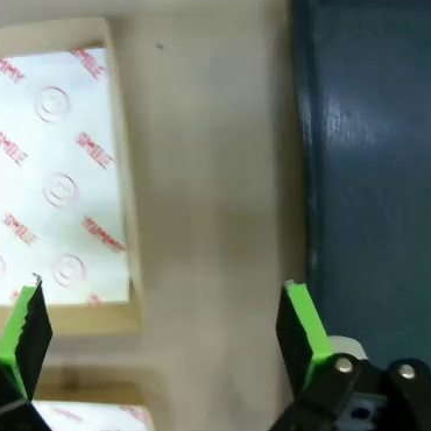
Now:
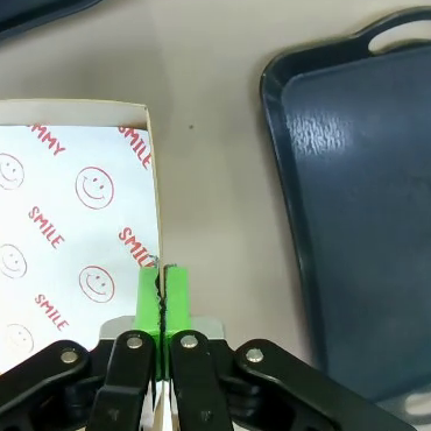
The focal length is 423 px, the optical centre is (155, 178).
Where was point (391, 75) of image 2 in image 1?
out of view
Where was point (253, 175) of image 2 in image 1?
[246, 143]
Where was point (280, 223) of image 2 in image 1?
[276, 229]
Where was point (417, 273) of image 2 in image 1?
out of view
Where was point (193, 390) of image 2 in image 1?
on the gripper
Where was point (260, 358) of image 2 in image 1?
on the gripper
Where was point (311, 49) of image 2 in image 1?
out of view
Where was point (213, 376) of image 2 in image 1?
on the gripper
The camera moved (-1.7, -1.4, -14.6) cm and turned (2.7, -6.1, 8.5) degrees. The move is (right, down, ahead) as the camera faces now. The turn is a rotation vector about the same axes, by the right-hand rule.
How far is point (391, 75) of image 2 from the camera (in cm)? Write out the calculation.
In image 1: out of view, so can't triangulate
Estimated depth ≈ 31.3 cm
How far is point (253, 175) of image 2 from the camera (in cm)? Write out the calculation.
In image 1: (246, 143)
Lens distortion: small
Without the rotation = (246, 143) rotated by (-2.7, 6.1, -8.5) degrees = (289, 145)
Shift in x = 289 − 253 = 36 px
Pixels from centre = 289 − 155 = 134 px
Depth = (focal length × move right − pixels from centre × move ahead) / shift = (423 × (-1.7) − 134 × (-14.6)) / 36 = (-719.1 − (-1956.4)) / 36 = 1237.3 / 36 = 34.4 cm
